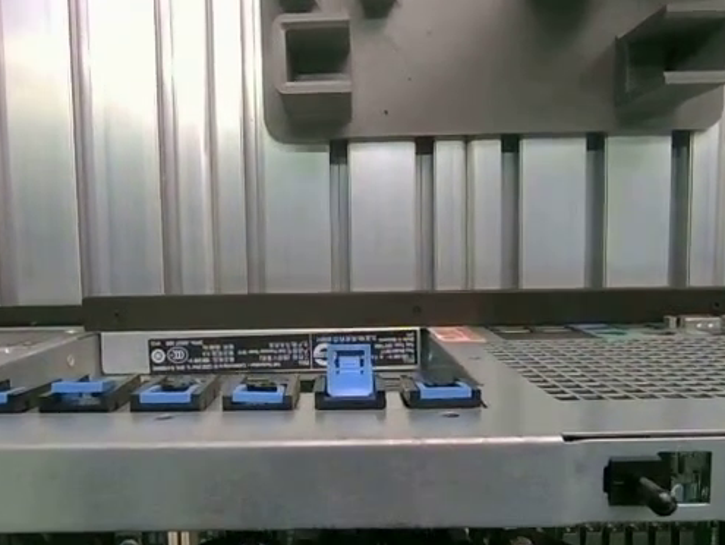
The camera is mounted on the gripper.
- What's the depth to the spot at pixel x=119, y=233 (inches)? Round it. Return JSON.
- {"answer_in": 11}
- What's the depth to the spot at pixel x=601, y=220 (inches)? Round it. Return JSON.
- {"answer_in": 11}
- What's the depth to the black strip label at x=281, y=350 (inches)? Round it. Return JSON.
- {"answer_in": 10}
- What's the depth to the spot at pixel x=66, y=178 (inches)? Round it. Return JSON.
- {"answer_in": 10}
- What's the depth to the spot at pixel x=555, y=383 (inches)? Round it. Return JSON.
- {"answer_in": 6}
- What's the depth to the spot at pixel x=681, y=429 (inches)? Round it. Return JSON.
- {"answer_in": 4}
